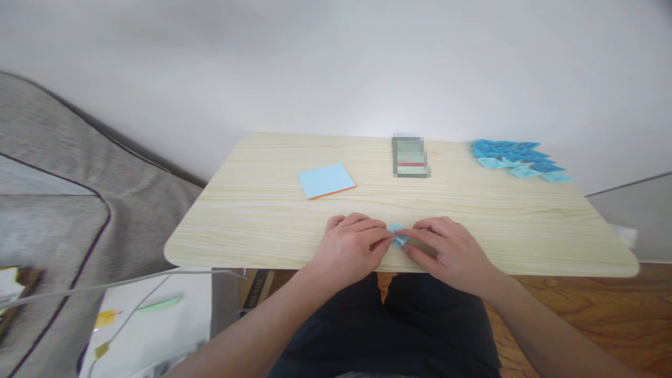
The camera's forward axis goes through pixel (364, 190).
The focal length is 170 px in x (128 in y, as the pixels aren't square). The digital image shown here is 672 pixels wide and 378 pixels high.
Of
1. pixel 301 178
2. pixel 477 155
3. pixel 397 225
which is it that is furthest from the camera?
pixel 477 155

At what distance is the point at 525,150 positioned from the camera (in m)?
0.423

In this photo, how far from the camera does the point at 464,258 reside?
0.215 m

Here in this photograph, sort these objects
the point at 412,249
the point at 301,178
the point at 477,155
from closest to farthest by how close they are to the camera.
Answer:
the point at 412,249 → the point at 301,178 → the point at 477,155

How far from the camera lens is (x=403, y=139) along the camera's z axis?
40.0 centimetres

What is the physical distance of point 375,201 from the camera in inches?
12.71

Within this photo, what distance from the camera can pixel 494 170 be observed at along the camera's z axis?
15.78 inches

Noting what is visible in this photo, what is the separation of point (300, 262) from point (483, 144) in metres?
0.535

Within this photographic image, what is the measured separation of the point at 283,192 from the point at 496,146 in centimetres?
53.0

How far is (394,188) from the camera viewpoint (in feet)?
1.129

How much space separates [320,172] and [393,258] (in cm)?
25.8

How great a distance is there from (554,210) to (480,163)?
0.633 ft

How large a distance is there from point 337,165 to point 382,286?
1.454ft

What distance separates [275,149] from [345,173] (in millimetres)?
196

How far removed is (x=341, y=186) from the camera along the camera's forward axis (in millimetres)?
338

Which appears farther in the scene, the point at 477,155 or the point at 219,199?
the point at 477,155

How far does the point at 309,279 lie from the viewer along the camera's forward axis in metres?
0.202

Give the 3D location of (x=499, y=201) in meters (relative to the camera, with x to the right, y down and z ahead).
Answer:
(0.285, 0.032, 0.350)

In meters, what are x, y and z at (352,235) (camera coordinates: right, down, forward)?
(-0.014, 0.079, 0.217)

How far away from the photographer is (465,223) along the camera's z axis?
30.6 cm

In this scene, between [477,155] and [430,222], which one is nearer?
[430,222]

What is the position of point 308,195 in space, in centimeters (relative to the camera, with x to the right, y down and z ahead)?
(-10.8, 1.4, 32.4)

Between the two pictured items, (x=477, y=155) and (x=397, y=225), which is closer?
(x=397, y=225)
